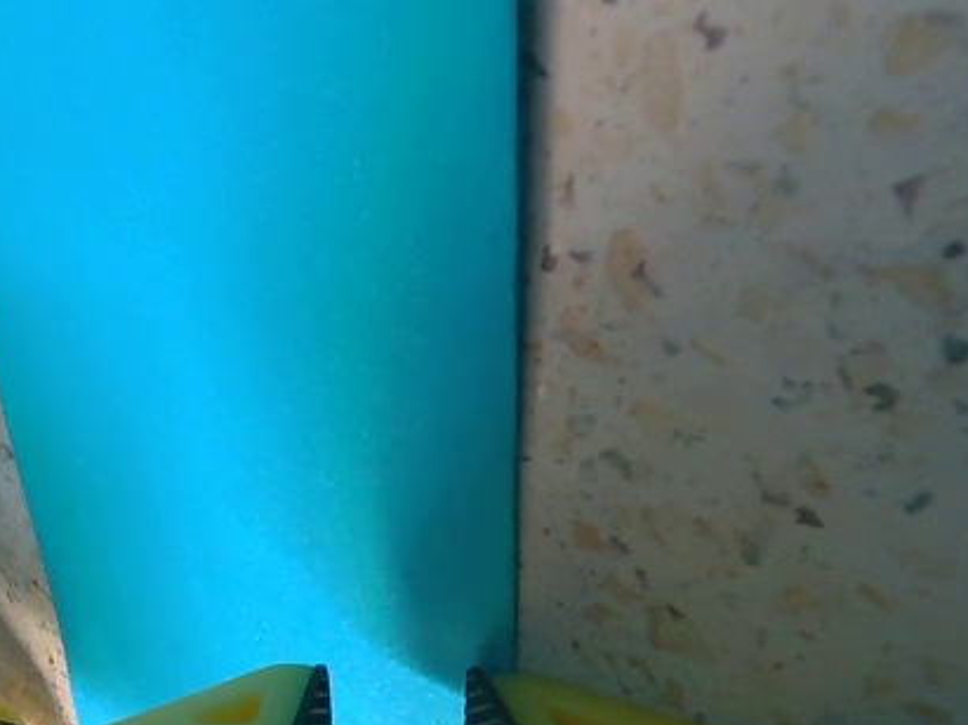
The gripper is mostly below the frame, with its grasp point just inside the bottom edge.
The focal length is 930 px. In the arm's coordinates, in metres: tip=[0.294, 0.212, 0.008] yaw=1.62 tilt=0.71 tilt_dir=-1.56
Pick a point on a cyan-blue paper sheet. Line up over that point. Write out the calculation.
Cyan-blue paper sheet: pixel (199, 29)
Spot straight below the gripper: (436, 684)
Error right in the picture ≈ -0.027 m
Error up in the picture ≈ 0.063 m
Picture right, in the arm's axes = (cos(yaw), sin(yaw)) = (cos(1.62), sin(1.62)) = (-0.049, 0.999)
Picture up, in the arm's axes = (-sin(yaw), cos(yaw)) = (-0.999, -0.049)
Move = error right * picture right + error up * picture up = -0.027 * (-0.049, 0.999) + 0.063 * (-0.999, -0.049) = (-0.062, -0.030) m
New position = tip + move = (0.294, 0.212) + (-0.062, -0.030) = (0.232, 0.182) m
Length of the move = sqrt((-0.062)^2 + (-0.030)^2) = 0.069 m
Already lined up (within 0.02 m)? 0.069 >= 0.02, so no
